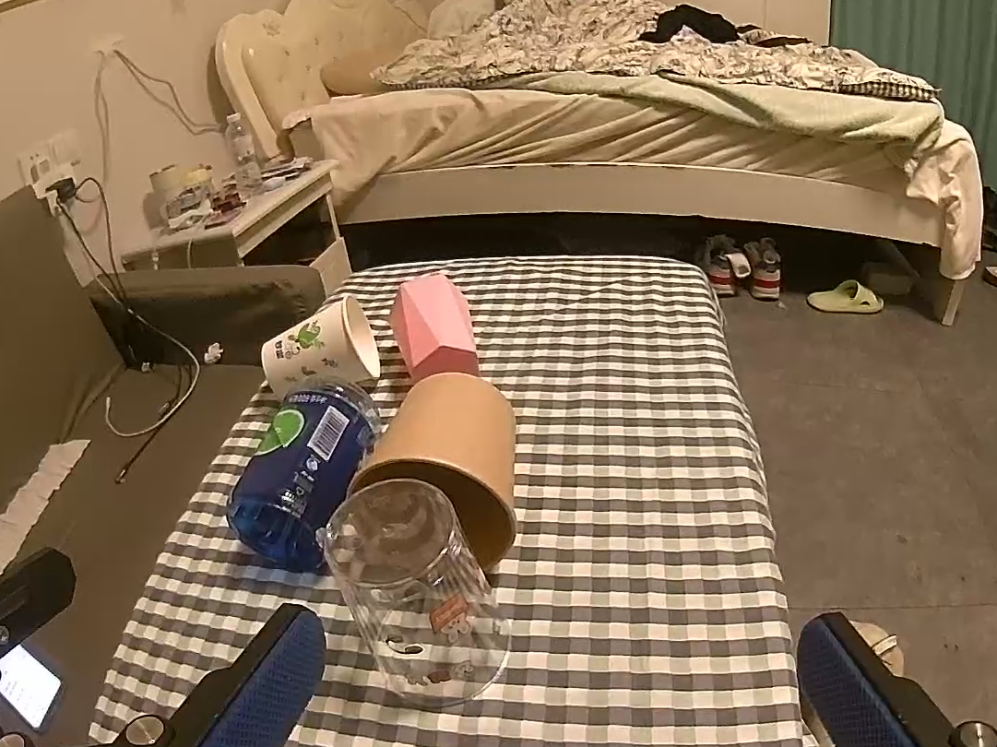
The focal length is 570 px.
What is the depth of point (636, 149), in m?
1.251
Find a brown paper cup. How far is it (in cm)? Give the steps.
Location: (449, 438)
Edge pixels: (391, 420), (512, 491)
Apparent size = sqrt((512 - 391)**2 + (491 - 420)**2) = 140 px
Real size ~ 7.2 cm
Depth = focal length * real size / apparent size = 570 * 7.2 / 140 = 29.3 cm
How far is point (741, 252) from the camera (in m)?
1.485
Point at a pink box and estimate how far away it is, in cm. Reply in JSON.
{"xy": [428, 317], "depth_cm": 39.7}
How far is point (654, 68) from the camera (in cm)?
117.8
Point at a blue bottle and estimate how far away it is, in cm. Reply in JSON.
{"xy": [315, 446], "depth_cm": 29.6}
